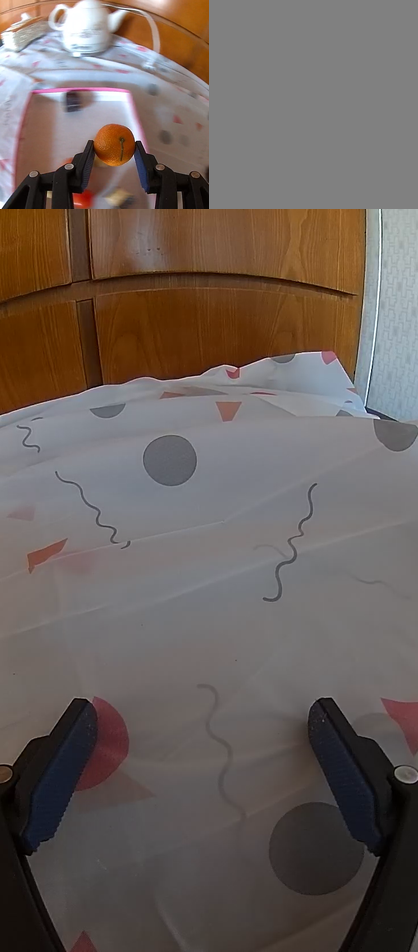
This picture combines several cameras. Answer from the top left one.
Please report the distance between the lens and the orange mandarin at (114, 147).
0.092m
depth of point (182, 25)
0.264m
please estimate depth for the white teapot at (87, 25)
0.264m
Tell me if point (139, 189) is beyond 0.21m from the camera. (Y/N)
N
